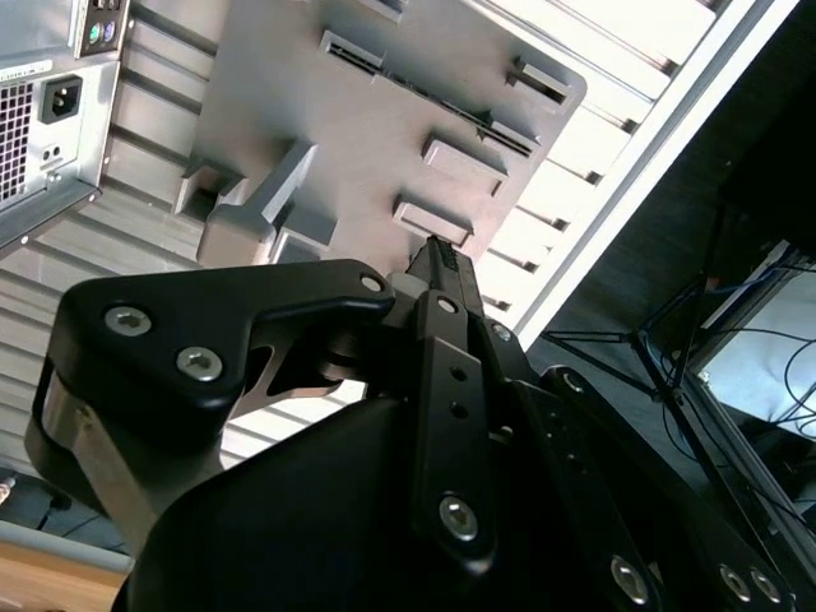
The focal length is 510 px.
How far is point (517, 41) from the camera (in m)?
0.303
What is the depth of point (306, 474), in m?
0.070
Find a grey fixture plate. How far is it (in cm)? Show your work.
Position in the image: (278, 92)
Edges: (225, 25), (514, 203)
Span in pixels = √((514 − 225)² + (203 − 25)²) = 339 px
Real span ≈ 21.7 cm
Distance from the camera = focal length × real span / span in pixels = 510 × 21.7 / 339 = 32.6 cm
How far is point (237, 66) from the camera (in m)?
0.316
